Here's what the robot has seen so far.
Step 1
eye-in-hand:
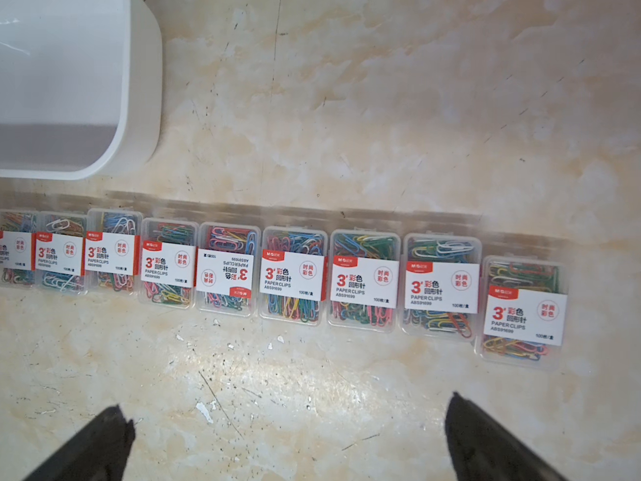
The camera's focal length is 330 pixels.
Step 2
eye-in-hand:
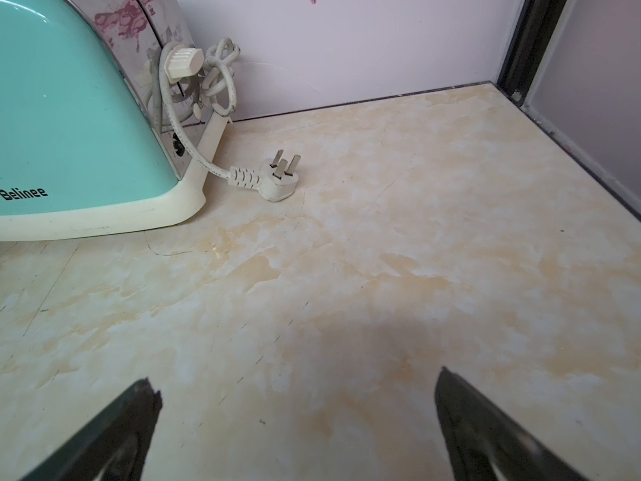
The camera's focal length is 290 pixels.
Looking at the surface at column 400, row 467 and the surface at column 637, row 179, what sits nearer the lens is the surface at column 400, row 467.
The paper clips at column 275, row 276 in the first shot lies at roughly 10.1 inches from the camera.
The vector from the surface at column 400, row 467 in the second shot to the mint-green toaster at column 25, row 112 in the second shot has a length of 12.3 inches.
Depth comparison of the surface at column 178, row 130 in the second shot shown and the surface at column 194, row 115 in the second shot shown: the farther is the surface at column 194, row 115 in the second shot shown.
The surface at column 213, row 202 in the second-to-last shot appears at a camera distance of 11.2 inches.
